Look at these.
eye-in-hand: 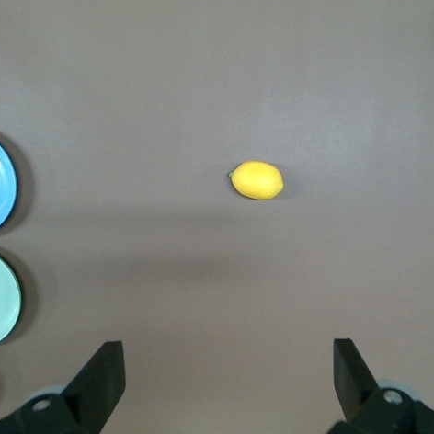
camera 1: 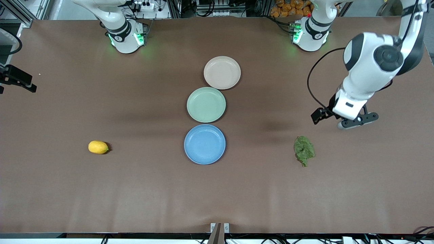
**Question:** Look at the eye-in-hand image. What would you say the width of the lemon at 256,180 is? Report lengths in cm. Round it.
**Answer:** 6

